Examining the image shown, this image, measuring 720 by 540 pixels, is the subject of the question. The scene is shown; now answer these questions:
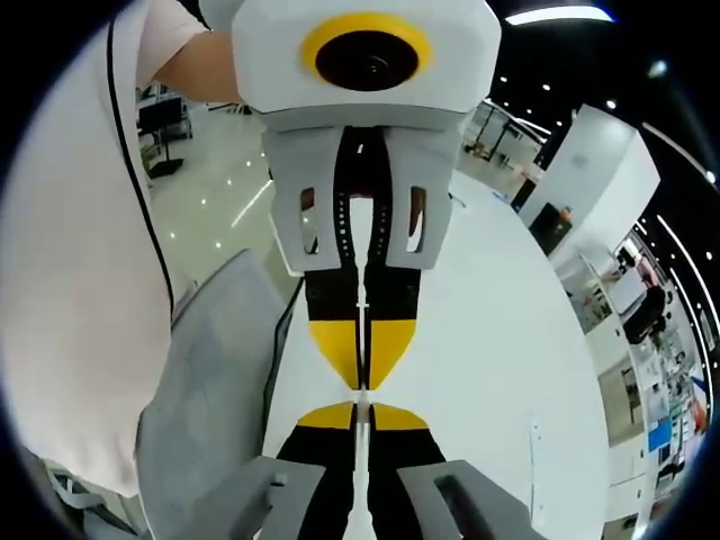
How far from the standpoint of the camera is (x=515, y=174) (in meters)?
4.479

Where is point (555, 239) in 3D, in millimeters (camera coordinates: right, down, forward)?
(2129, -547, 1919)

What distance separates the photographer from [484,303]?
0.612 m

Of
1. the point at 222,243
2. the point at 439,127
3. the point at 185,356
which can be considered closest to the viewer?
the point at 439,127

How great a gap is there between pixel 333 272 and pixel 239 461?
33.3 centimetres

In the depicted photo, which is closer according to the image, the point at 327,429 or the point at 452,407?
the point at 327,429

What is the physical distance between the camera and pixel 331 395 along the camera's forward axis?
0.359 m

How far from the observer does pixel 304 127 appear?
6.9cm

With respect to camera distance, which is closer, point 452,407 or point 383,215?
point 383,215

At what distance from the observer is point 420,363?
1.446ft

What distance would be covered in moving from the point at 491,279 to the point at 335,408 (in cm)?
75.0

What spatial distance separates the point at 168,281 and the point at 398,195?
0.242 m

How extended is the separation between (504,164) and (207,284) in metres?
6.765

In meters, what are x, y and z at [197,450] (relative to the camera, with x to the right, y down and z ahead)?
(-0.199, 0.197, 0.186)

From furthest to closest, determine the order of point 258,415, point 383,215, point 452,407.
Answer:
point 452,407
point 258,415
point 383,215

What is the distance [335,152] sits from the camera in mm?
79

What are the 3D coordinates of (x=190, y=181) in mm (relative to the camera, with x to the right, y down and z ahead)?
(-2215, -1398, 2276)

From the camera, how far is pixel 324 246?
9.7cm

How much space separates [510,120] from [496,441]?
22.281ft

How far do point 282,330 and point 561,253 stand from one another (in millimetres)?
2885

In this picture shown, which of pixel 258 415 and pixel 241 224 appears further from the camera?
pixel 241 224

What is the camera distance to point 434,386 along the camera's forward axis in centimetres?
41.6

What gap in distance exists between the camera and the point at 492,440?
36.0cm

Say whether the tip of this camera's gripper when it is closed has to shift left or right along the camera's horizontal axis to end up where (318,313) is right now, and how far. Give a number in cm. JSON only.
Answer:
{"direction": "left", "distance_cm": 3.0}

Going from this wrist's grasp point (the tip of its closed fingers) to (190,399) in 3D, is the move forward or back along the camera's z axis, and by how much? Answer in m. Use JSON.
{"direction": "forward", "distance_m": 0.085}

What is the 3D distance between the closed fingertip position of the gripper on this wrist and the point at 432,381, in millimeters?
344

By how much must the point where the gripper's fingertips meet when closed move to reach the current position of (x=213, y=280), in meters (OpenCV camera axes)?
(-0.212, -0.066, 0.151)
